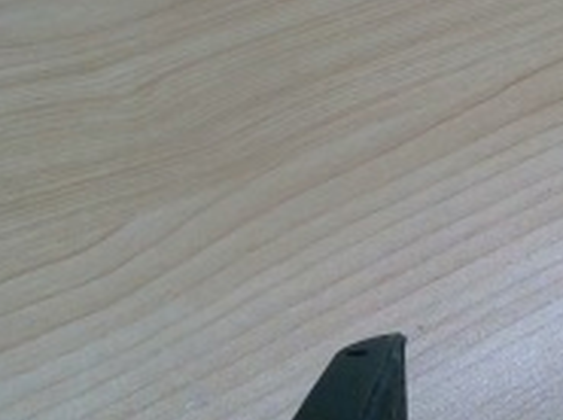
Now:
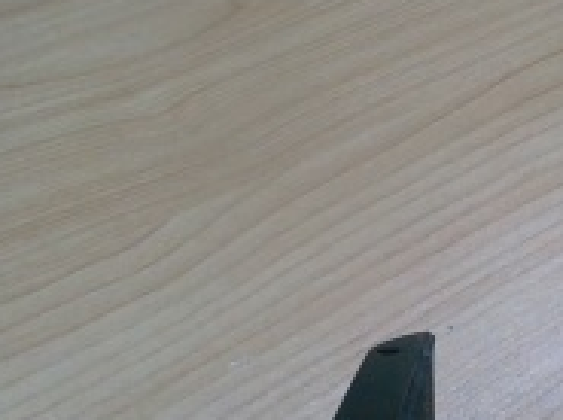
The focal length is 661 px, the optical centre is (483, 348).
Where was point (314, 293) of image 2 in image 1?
[291, 322]
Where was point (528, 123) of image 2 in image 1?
[545, 132]
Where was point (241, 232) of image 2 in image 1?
[211, 243]
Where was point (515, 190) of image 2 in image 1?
[528, 210]
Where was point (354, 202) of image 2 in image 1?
[343, 214]
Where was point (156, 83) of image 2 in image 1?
[124, 59]
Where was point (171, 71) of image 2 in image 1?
[143, 46]
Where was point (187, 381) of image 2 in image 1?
out of view
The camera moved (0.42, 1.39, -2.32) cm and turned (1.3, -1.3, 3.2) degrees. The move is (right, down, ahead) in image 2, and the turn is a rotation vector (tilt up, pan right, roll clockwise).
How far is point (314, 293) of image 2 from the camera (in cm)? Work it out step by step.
Same point in image 1: (291, 322)
Lens distortion: small
Corrected for the turn = (291, 322) rotated by (-1.3, 1.3, -3.2) degrees = (307, 347)
Disparity in y = 347 − 293 = 54 px
Pixels from centre = 347 − 348 = -1 px
Depth = (focal length × move down − pixels from centre × move ahead) ÷ disparity = (661 × 1.39 − (-1) × (-2.32)) ÷ 54 = (918.79 − 2.32) ÷ 54 = 916.47 ÷ 54 = 17.0 cm
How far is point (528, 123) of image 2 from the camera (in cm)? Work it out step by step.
Same point in image 1: (545, 132)
Lens distortion: small
Corrected for the turn = (545, 132) rotated by (-1.3, 1.3, -3.2) degrees = (548, 145)
Disparity in y = 145 − 123 = 22 px
Pixels from centre = 145 − 348 = -203 px
Depth = (focal length × move down − pixels from centre × move ahead) ÷ disparity = (661 × 1.39 − (-203) × (-2.32)) ÷ 22 = (918.79 − 470.96) ÷ 22 = 447.83 ÷ 22 = 20.4 cm
